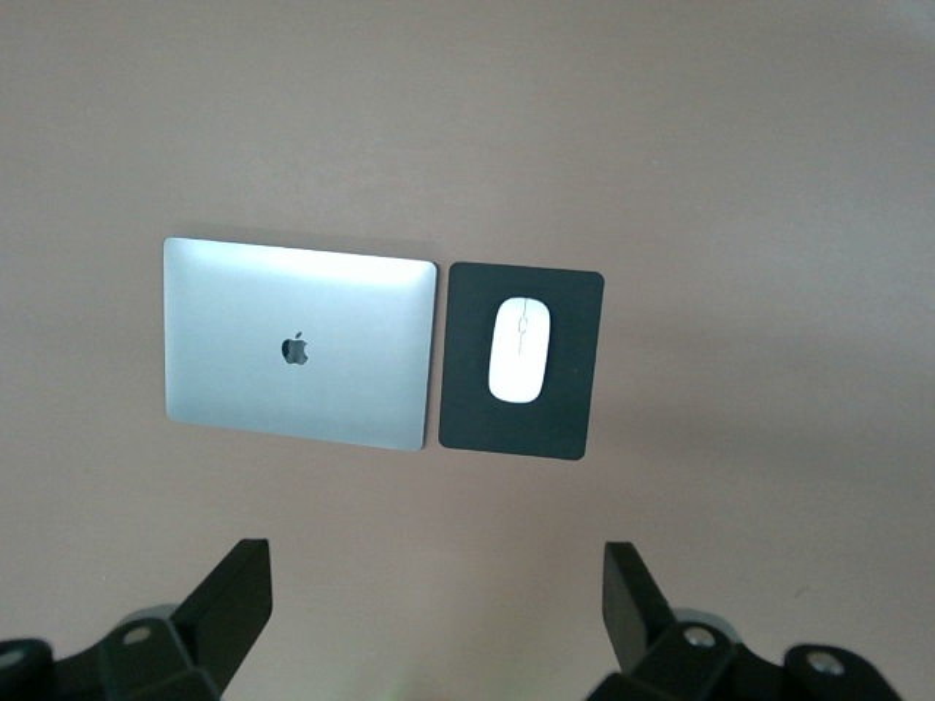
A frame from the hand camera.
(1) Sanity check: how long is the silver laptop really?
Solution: The maximum extent of the silver laptop is roughly 30.1cm.
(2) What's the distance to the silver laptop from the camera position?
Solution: From the viewpoint of this photo, the silver laptop is 62.4cm away.
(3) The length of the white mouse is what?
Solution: The estimated length of the white mouse is 11.4cm.
